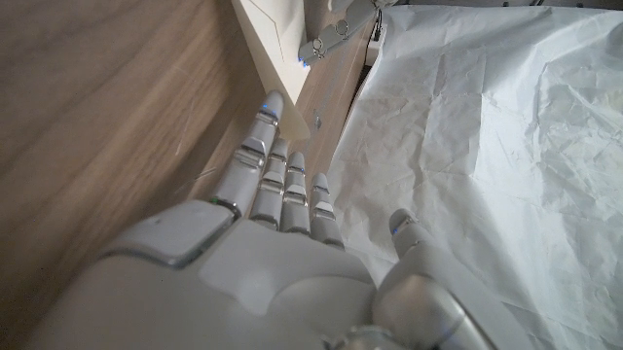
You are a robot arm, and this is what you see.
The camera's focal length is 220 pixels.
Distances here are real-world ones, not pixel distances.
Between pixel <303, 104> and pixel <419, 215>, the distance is 382 mm.
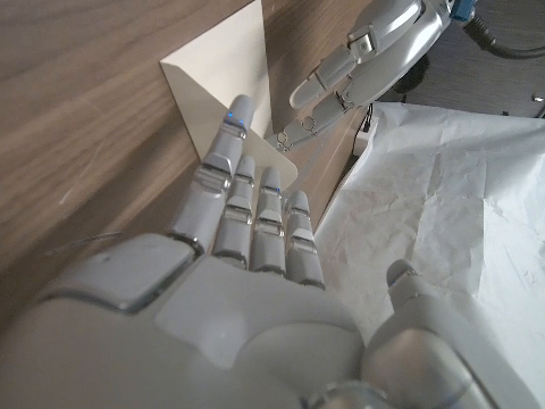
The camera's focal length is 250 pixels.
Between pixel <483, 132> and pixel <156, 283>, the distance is 991 mm.
